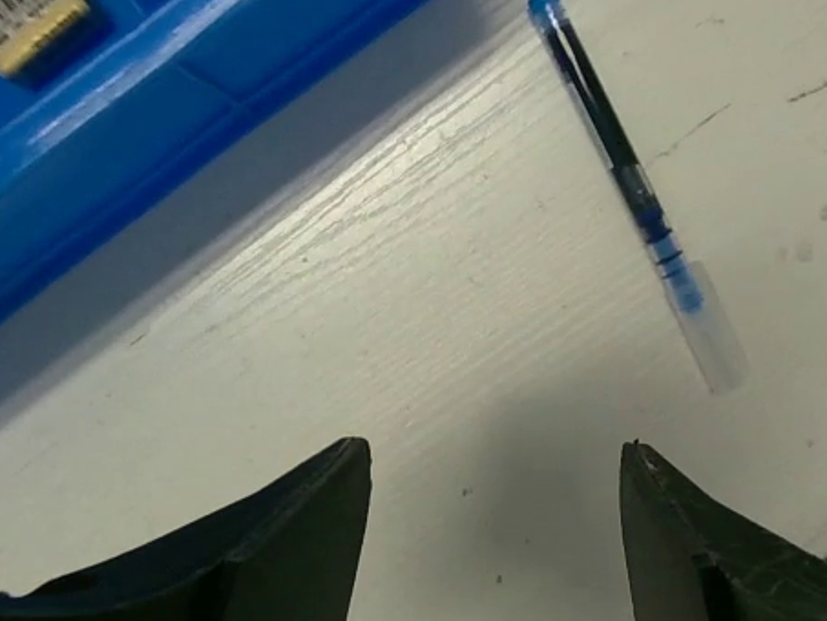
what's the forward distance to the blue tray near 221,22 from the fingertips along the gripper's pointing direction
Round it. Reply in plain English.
The forward distance from the fingertips along the approach axis to the blue tray near 221,22 is 7 cm.
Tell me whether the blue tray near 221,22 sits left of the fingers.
yes
